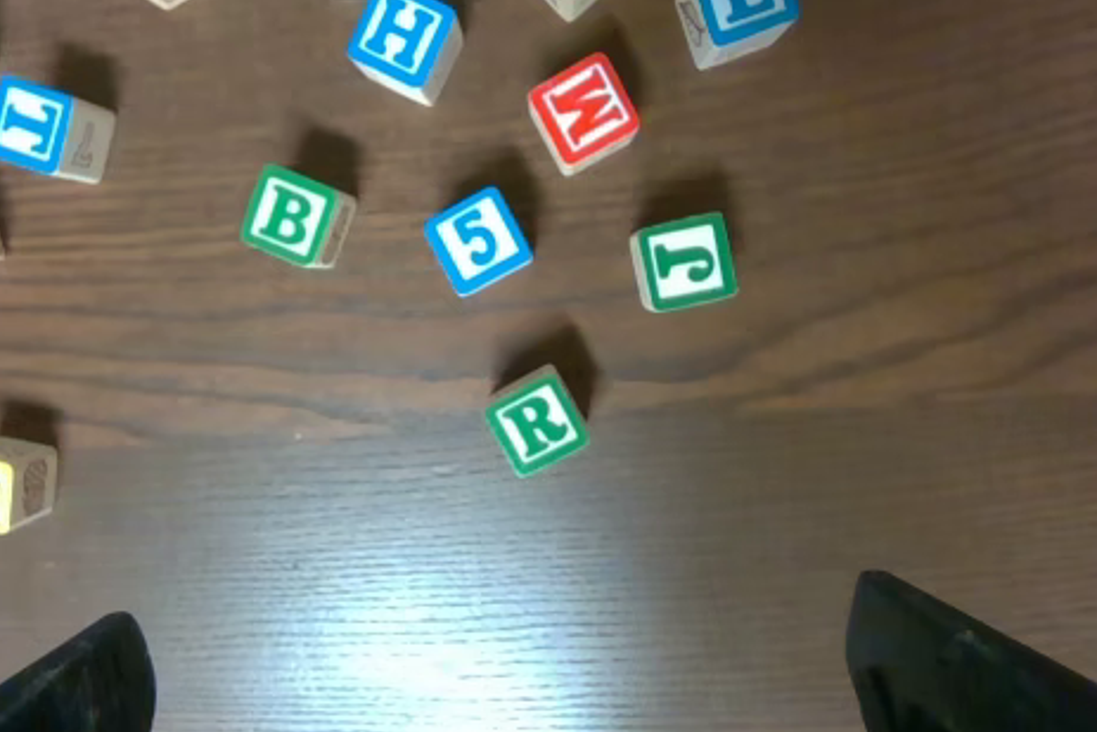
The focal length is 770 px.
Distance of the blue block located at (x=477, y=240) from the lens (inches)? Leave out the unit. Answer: 10.9
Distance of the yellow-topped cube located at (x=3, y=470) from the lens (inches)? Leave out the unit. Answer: 12.0
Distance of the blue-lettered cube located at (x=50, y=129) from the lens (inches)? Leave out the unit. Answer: 11.2
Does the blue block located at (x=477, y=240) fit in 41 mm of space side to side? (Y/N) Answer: Y
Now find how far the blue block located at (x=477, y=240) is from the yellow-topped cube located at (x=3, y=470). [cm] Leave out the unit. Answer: 21.0
